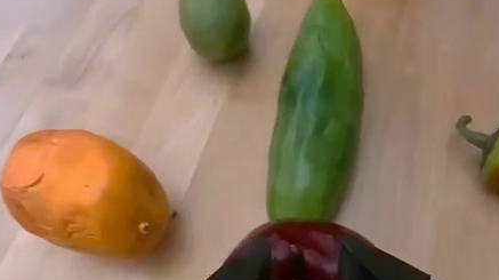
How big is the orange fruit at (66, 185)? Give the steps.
Real size ~ 8.0 cm
Endpoints: (4, 163), (167, 222)
Apparent size = sqrt((167 - 4)**2 + (222 - 163)**2) = 173 px
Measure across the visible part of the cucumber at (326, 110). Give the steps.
Real size ~ 4.6 cm
Endpoints: (277, 102), (361, 116)
Apparent size = sqrt((361 - 277)**2 + (116 - 102)**2) = 85 px
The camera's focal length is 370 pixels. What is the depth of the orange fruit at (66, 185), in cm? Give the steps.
Depth = focal length * real size / apparent size = 370 * 8.0 / 173 = 17.1 cm
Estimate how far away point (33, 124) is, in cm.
25.4
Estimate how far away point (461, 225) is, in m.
0.19
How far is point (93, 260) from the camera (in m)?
0.21
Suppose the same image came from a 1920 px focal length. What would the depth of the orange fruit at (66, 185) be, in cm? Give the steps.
Depth = focal length * real size / apparent size = 1920 * 8.0 / 173 = 88.8 cm
